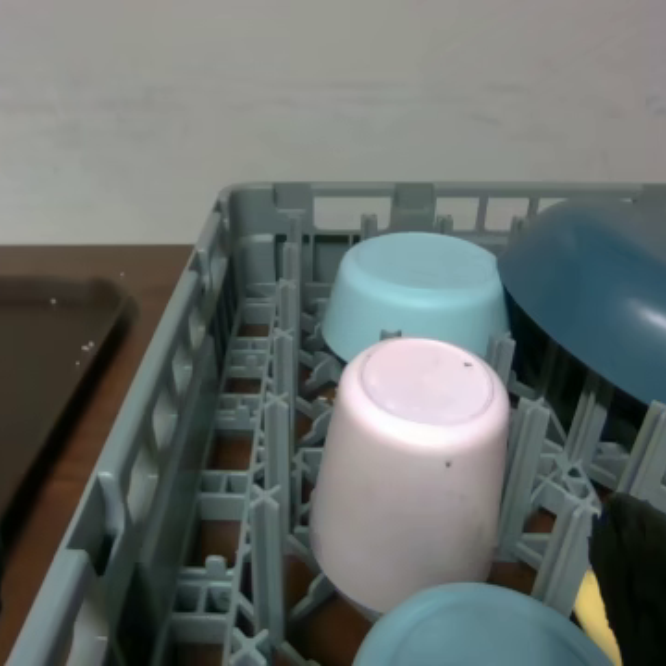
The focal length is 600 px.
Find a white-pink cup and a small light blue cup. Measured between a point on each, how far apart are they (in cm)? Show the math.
White-pink cup: at (411, 468), depth ~ 18.5 cm
Small light blue cup: at (415, 289), depth ~ 32.2 cm
Gap across the image ~ 7.2 cm
Depth gap = 32.2 - 18.5 = 13.7 cm
Total distance = sqrt(gap across the image**2 + depth gap**2) = sqrt(7.2**2 + 13.7**2) = 15.5 cm
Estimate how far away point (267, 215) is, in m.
0.477
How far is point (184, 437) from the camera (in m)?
0.292
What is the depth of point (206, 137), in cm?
56.5
